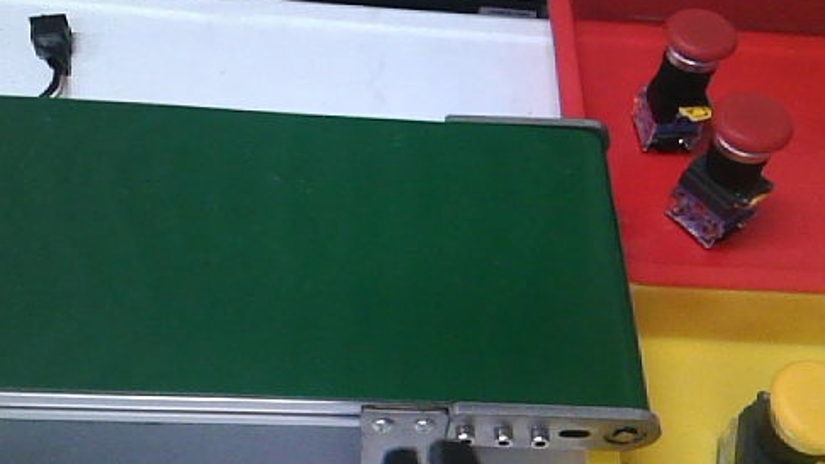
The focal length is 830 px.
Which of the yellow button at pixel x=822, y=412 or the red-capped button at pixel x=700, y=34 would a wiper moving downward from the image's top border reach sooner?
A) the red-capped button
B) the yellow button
A
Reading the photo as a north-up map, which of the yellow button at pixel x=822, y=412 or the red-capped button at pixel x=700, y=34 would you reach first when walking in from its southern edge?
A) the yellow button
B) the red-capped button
A
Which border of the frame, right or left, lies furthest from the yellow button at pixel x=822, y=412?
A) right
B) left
B
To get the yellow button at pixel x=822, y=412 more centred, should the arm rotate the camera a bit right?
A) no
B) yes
B
